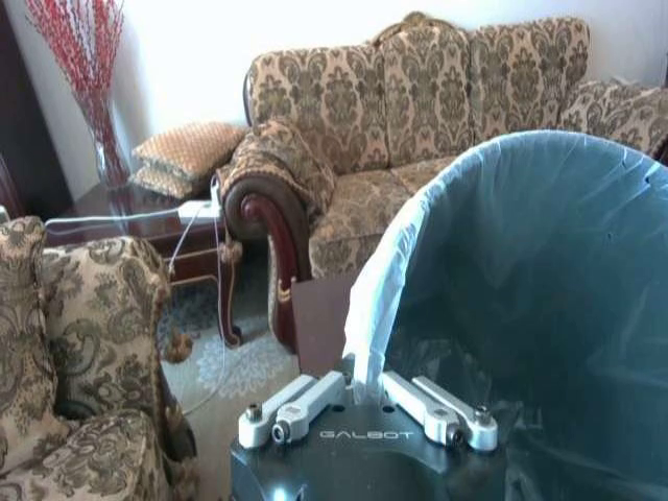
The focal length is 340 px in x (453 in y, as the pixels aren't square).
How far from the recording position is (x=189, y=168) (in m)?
1.577

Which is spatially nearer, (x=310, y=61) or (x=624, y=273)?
(x=624, y=273)

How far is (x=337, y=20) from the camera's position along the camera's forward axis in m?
2.030

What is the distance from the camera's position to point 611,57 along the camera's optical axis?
7.869 ft

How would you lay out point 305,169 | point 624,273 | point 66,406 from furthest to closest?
point 305,169, point 66,406, point 624,273

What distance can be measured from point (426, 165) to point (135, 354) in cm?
156.6

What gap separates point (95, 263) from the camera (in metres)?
0.845

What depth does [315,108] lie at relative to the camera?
1.838 meters

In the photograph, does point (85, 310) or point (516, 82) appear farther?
point (516, 82)

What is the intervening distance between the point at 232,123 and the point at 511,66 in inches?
66.11

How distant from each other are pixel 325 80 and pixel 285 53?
23.4 centimetres

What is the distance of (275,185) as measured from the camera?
1.367 meters

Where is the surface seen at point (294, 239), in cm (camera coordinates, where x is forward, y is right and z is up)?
(143.5, -18.8, 4.2)

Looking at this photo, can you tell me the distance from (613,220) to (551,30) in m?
2.230

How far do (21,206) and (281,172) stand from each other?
1363mm

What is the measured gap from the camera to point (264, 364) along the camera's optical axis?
1.542 meters

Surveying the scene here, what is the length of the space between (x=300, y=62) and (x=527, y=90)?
4.383ft

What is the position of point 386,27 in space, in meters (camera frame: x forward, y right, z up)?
(2.070, 0.289, 1.031)

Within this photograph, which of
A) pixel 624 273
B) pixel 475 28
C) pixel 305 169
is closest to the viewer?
pixel 624 273

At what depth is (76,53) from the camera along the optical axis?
170.1 centimetres

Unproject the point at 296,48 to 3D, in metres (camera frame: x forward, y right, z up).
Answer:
(2.030, -0.254, 0.917)

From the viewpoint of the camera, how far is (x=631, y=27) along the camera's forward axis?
92.79 inches

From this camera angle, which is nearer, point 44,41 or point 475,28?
point 44,41
